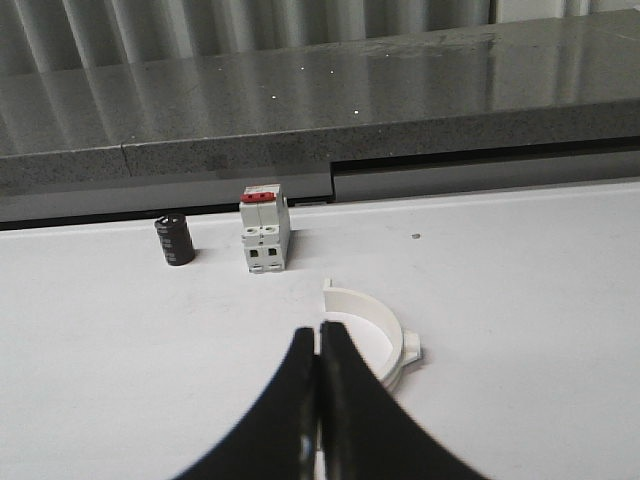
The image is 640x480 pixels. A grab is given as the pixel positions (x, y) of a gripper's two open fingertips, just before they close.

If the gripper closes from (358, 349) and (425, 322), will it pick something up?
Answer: Yes

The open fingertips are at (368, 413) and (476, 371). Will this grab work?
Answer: No

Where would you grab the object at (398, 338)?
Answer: [[369, 333], [404, 320]]

